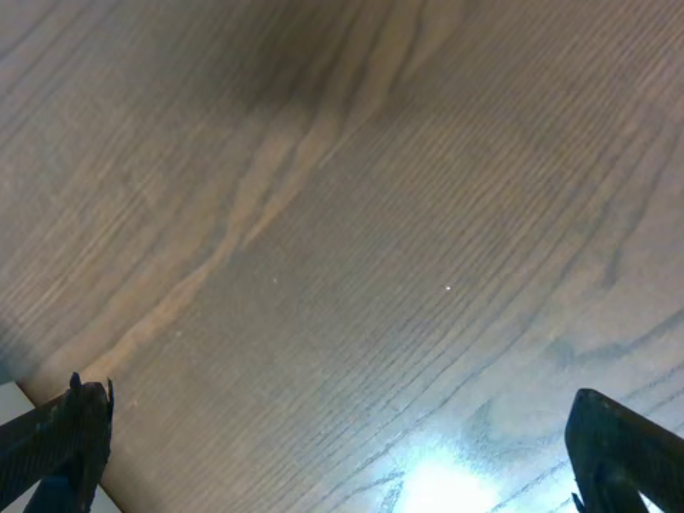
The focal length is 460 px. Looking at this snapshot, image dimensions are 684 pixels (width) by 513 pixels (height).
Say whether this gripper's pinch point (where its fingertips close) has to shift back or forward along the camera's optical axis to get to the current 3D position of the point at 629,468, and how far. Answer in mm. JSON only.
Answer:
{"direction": "back", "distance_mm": 18}

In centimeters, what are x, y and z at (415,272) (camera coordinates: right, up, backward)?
(4.7, -1.0, -29.7)

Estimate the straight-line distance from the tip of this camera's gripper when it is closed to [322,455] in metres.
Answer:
0.235

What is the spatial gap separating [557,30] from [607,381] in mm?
215

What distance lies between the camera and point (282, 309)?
312 mm

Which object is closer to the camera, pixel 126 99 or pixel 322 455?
pixel 322 455

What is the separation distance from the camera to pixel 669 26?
0.890ft

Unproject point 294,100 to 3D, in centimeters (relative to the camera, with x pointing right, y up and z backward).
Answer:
(-3.2, 10.5, -30.9)

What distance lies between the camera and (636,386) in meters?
0.275

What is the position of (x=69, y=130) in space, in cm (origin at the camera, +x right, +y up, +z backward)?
(-20.3, 9.4, -33.9)

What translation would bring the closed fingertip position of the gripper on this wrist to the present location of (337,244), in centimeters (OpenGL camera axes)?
(-0.2, 4.2, -21.0)

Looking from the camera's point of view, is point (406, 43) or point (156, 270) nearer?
point (406, 43)

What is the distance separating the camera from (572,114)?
281 mm

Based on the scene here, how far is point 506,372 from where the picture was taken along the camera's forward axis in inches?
11.33

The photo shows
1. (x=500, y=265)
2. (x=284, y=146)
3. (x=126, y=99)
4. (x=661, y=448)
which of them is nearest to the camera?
(x=661, y=448)

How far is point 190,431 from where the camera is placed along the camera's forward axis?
0.324 meters

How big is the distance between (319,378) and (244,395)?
5.5 cm

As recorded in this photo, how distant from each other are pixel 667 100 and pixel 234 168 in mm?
272

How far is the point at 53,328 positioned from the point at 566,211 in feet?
1.204

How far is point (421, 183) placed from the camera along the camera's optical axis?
0.296 metres

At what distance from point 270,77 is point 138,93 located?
0.099m

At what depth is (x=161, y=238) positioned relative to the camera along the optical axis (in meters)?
0.326

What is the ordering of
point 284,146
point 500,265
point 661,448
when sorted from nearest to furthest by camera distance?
point 661,448 < point 500,265 < point 284,146

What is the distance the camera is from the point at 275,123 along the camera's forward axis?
1.022 feet

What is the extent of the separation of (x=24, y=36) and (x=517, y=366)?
1.399 feet

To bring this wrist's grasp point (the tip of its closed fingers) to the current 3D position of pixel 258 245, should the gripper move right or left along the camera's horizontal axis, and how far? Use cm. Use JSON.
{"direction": "left", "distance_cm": 5.6}

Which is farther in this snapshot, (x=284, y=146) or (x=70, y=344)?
(x=70, y=344)
